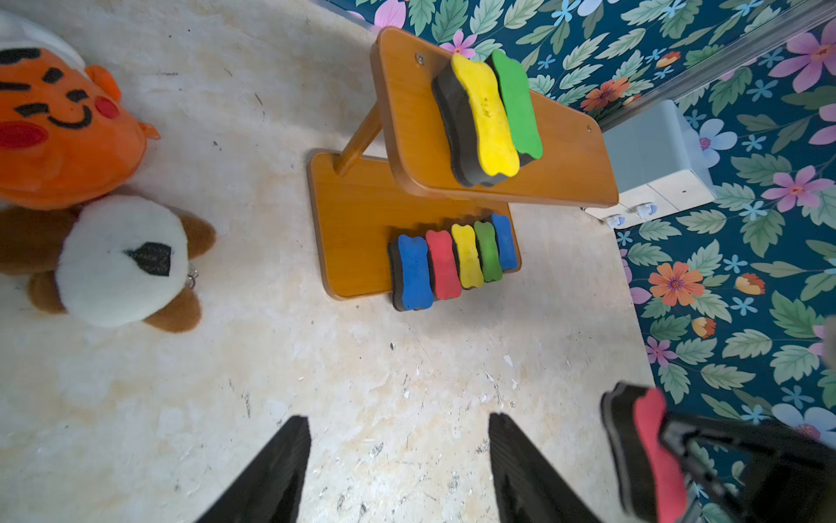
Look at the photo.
[request] Please report the distance between the fingertips and the brown-white plush @ (106, 255).
[reply] Estimated at 189 millimetres.
[request] To get the tool pointing straight at the orange plush toy @ (71, 138), which way do I go and by how much?
[reply] The move is 175 millimetres to the left and 74 millimetres up.
[request] Depth estimate for the orange plush toy @ (71, 138), please.
[reply] The orange plush toy @ (71, 138) sits about 153 millimetres away.
